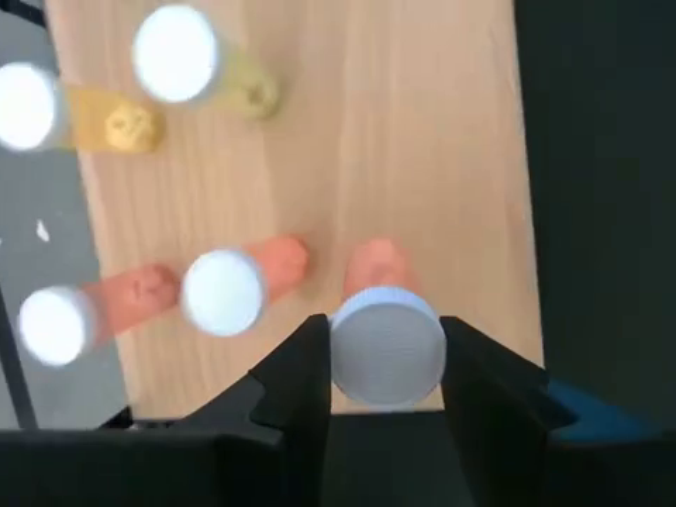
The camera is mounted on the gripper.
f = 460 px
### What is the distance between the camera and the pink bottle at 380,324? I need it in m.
~0.091 metres

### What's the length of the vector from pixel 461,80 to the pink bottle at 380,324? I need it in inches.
~4.4 inches

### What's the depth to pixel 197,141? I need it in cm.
~18.9 centimetres

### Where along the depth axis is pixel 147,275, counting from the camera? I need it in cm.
~19.3 centimetres

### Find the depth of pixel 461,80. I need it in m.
~0.164 metres

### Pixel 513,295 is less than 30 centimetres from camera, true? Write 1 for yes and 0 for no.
1

